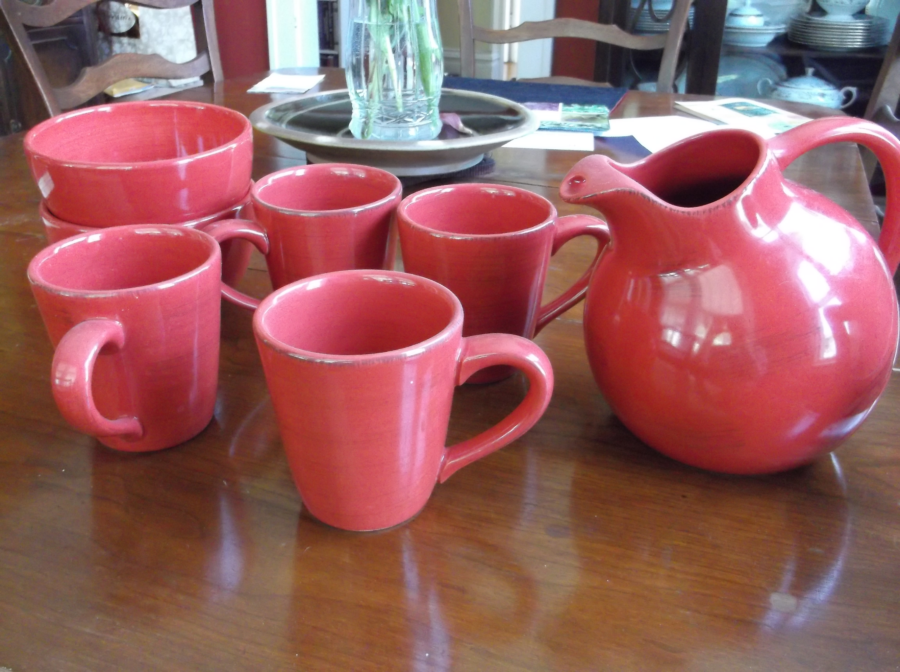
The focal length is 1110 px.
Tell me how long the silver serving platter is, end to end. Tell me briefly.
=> Approximately 1 ft.
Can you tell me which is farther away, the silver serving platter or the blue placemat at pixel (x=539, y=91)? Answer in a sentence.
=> The blue placemat is deeper.
